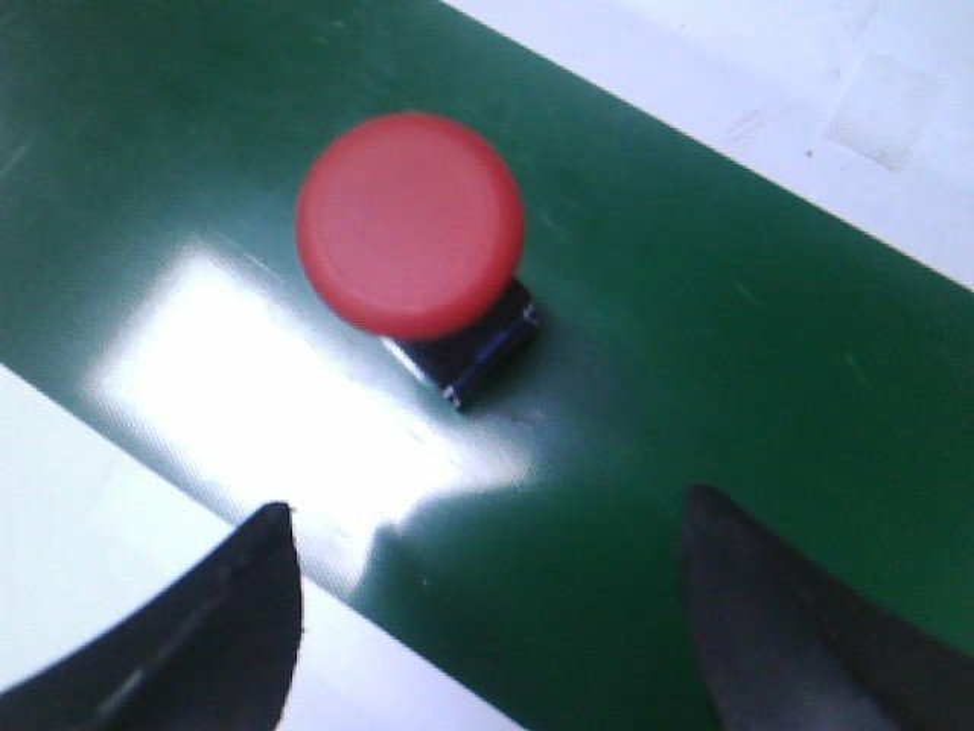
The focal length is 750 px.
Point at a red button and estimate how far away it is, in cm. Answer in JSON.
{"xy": [411, 213], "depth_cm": 11.6}
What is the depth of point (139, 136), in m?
0.210
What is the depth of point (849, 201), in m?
0.273
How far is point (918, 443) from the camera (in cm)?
18.9
